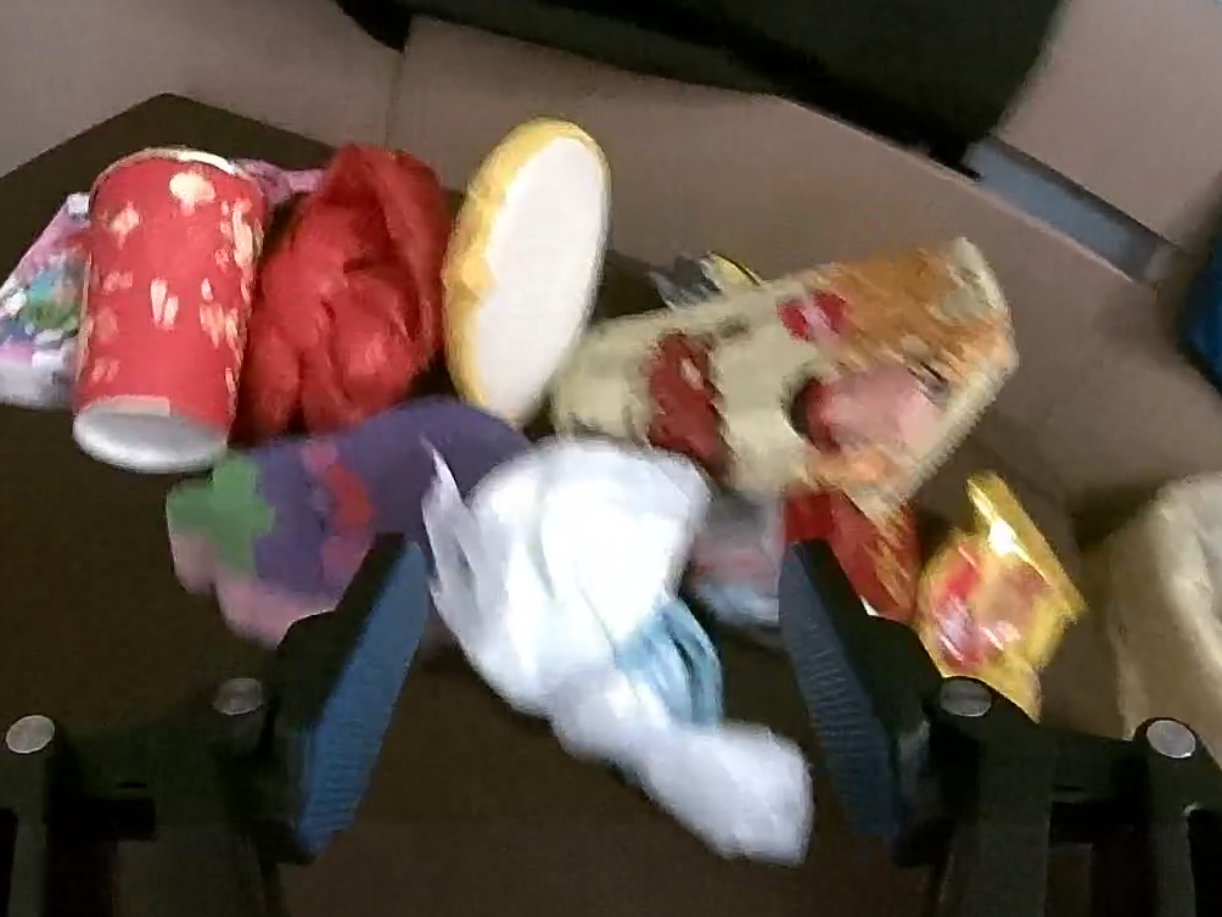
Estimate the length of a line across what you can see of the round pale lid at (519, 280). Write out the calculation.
Physical size ≈ 9.8 cm
Endpoints: (487, 410), (559, 121)
Size in pixels = √((559 - 487)² + (410 - 121)²) = 298 px
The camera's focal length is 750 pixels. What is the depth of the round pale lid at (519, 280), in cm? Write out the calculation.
Distance = focal length × physical size / size in pixels = 750 × 9.8 / 298 = 24.7 cm
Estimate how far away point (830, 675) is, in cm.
8.3
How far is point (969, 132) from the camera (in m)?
0.315
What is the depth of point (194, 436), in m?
0.193
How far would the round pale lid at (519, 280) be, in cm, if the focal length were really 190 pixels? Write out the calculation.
Distance = focal length × physical size / size in pixels = 190 × 9.8 / 298 = 6.2 cm
